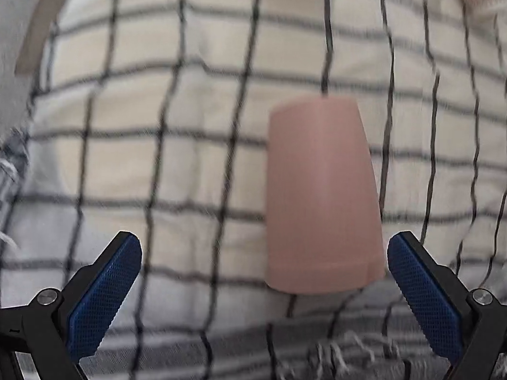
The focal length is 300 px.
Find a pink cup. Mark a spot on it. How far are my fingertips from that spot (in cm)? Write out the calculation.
Where the fingertips would meet: at (264, 227), depth ≈ 13.1 cm
Pink cup: at (323, 219), depth ≈ 15.5 cm
Forward = object depth - fingertip depth = 15.5 - 13.1 = 2.4 cm
Right of the fingertips ≈ 3.1 cm
Down from the fingertips ≈ 0.3 cm
Total distance = √(forward² + right² + down²) = √(2.4² + 3.1² + 0.3²) = 3.9 cm
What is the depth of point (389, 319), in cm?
22.7
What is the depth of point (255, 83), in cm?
21.9
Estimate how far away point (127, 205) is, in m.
0.198
